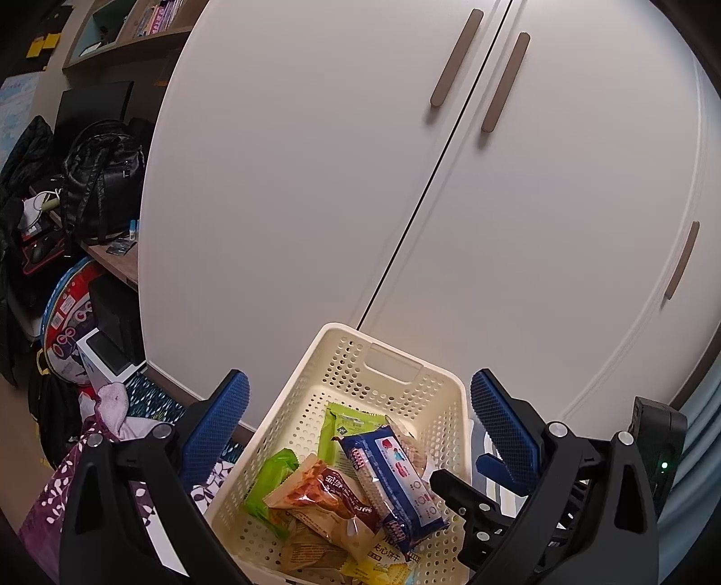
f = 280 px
please estimate depth for point (278,447)
Report lengths in mm.
266 millimeters.
Work out how far point (476,259) is from the camera's viewpoint. Report lengths in mm.
313 millimeters.
In terms of depth, which comes first from the camera: point (502,397) or point (307,391)?
Point (502,397).
How far away does point (487,229) sit from the point where this was shot? Report lengths in mm.
296 millimeters.
Could you estimate how far point (239,312) is from the camera? Report lengths in mm.
414 millimeters.
Report the point-to-point distance between point (502,397) and point (239,312). Report lengths in mm.
408 millimeters.
